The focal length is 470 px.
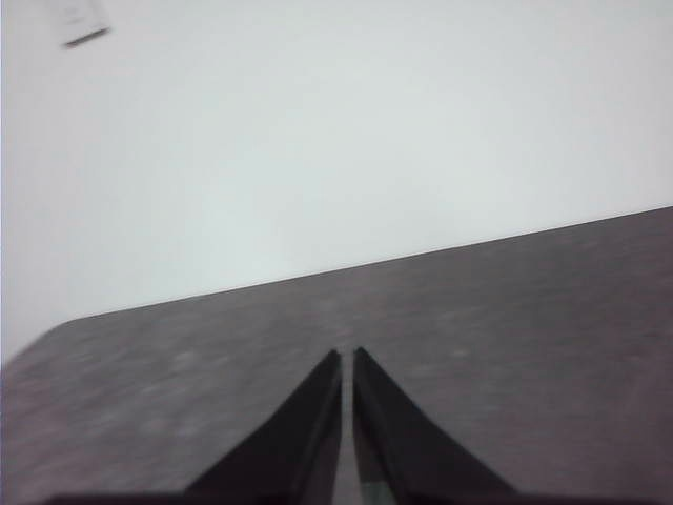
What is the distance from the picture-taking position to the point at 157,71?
2.390 ft

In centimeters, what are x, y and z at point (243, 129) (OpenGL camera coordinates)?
(-15.9, 19.0, -74.3)

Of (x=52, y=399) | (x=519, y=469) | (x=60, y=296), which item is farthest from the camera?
(x=60, y=296)

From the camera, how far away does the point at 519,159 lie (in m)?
0.684

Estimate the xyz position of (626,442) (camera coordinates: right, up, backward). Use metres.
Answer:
(0.220, -0.150, -0.371)

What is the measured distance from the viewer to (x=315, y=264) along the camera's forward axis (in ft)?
2.689

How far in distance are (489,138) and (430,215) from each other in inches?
5.60

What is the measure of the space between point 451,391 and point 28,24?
814 millimetres

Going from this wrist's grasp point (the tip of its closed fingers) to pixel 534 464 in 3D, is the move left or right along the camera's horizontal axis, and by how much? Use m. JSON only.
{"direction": "right", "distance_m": 0.149}

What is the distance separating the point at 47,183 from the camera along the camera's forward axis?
84.9 cm

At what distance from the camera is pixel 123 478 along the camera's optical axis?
50.2 centimetres

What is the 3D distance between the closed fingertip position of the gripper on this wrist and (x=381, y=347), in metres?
0.467

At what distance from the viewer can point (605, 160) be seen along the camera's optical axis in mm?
664

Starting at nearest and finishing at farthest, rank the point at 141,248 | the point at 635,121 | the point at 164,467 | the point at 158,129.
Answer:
the point at 164,467, the point at 635,121, the point at 158,129, the point at 141,248

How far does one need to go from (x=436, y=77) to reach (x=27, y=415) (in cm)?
75.0

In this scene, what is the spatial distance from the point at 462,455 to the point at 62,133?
0.907 meters

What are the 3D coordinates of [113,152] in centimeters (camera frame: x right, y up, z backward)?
(-38.9, 16.6, -79.9)

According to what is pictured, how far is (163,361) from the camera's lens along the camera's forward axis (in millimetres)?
706

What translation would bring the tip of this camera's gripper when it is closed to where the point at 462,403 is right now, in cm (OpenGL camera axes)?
(11.2, -11.8, -33.7)

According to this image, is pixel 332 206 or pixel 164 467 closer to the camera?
pixel 164 467

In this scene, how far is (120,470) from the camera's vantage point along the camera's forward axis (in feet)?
1.686

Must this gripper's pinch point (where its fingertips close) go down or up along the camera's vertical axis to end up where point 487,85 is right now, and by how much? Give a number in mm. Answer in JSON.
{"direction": "up", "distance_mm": 257}

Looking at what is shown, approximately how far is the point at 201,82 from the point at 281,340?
0.407 m

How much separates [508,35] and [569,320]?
0.374m

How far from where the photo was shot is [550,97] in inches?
25.38

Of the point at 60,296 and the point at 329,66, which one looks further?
the point at 60,296

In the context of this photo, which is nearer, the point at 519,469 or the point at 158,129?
the point at 519,469
